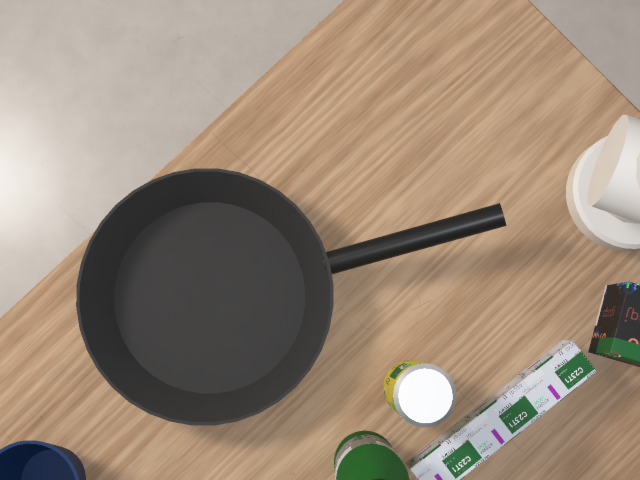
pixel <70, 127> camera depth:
167.3 centimetres
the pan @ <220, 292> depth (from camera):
96.2 centimetres
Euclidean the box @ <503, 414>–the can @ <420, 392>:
12.6 centimetres
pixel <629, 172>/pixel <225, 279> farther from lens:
pixel <225, 279>
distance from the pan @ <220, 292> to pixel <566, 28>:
98.6 centimetres
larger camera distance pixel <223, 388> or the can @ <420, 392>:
pixel <223, 388>
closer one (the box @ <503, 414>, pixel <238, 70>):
the box @ <503, 414>
